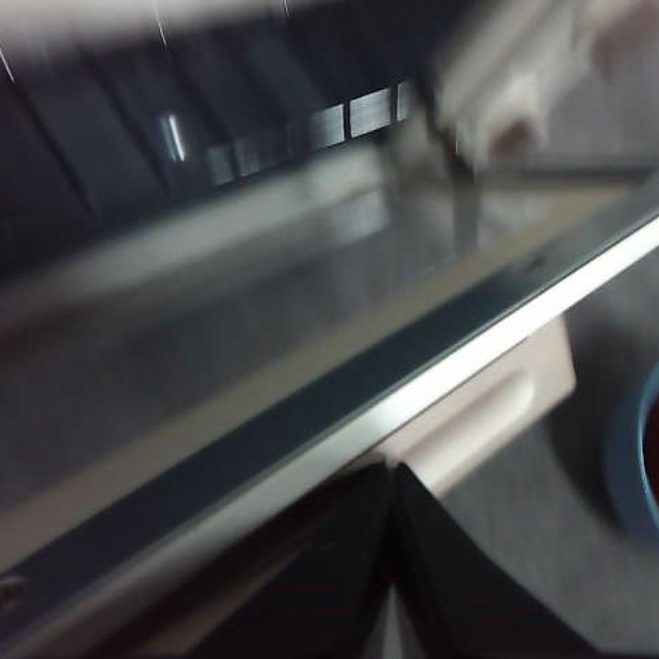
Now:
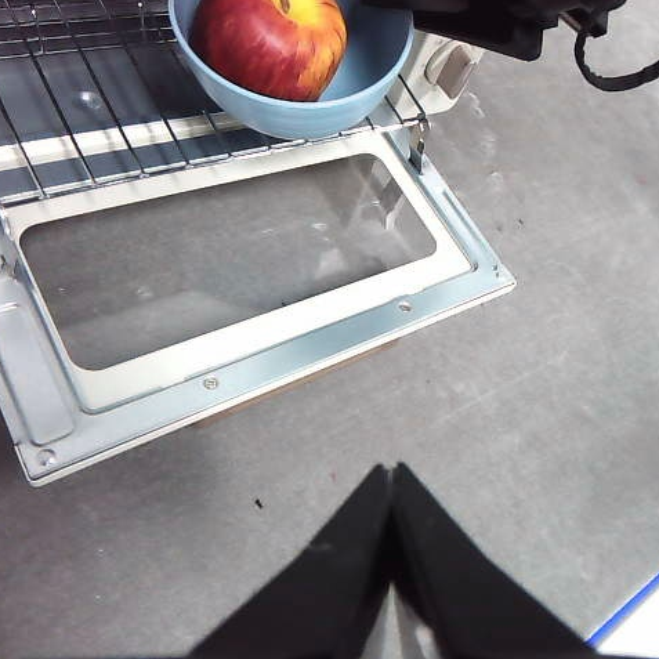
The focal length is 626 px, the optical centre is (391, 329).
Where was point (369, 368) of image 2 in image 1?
hidden
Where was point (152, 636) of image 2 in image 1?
out of view
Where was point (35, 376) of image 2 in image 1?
out of view
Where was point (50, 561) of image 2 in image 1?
out of view
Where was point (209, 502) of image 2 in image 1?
out of view
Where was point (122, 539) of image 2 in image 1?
out of view
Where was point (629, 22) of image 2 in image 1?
out of view
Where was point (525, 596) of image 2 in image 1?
on the gripper
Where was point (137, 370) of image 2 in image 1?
out of view
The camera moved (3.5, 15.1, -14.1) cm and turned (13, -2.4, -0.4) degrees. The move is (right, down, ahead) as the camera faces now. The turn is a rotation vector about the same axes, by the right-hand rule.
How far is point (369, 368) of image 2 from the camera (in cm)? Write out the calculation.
In image 1: hidden, so can't triangulate
Depth by eye ≈ 39.6 cm
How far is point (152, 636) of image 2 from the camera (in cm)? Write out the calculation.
In image 1: out of view, so can't triangulate
Depth by eye ≈ 28.7 cm
